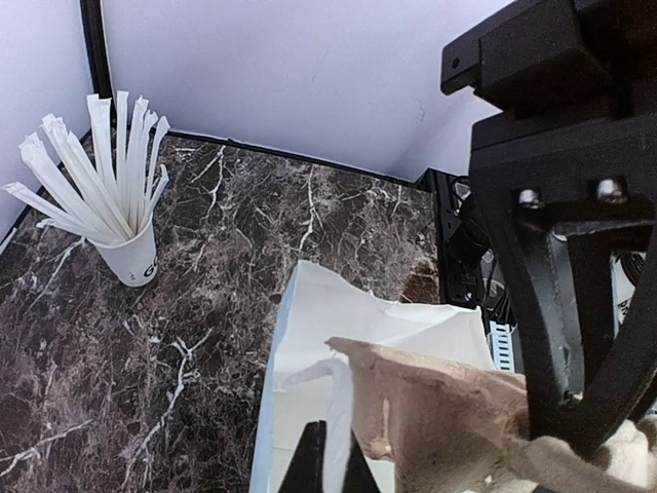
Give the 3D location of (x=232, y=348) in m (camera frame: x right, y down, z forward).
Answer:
(-0.108, 0.124, 0.414)

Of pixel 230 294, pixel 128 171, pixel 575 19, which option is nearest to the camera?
pixel 575 19

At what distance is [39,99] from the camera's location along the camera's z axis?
0.45 m

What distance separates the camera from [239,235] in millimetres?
517

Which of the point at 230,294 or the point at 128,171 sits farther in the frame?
the point at 230,294

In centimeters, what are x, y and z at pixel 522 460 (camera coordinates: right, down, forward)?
(4.7, 4.9, 6.2)

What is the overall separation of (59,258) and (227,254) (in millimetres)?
267

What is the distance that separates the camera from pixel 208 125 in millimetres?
695

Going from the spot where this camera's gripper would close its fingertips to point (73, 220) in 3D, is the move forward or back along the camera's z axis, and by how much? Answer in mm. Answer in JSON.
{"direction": "forward", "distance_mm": 217}

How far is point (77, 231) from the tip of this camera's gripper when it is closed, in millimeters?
353

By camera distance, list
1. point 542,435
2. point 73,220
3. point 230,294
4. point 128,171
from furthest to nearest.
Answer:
point 230,294 → point 128,171 → point 73,220 → point 542,435

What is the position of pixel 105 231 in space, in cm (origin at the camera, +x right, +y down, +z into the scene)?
(-24.3, -1.8, 34.9)

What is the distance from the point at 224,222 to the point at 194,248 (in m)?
0.07

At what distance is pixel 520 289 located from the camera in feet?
0.25

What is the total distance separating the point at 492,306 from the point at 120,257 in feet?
1.77

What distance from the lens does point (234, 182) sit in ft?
1.91

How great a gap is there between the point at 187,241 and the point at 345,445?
18.38 inches

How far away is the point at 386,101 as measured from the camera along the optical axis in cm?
60.5

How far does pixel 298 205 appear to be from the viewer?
1.885ft

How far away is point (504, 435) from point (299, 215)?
508 millimetres

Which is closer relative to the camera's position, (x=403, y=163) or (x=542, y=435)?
(x=542, y=435)

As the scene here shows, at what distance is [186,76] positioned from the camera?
604mm

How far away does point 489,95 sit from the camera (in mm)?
68

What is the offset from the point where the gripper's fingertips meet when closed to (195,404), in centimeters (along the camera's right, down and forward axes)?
(-14.6, 12.6, 27.1)

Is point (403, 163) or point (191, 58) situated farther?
point (403, 163)

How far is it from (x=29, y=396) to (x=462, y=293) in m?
0.63

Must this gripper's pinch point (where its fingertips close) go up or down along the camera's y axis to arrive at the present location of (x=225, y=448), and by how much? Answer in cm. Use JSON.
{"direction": "down", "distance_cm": 16.9}
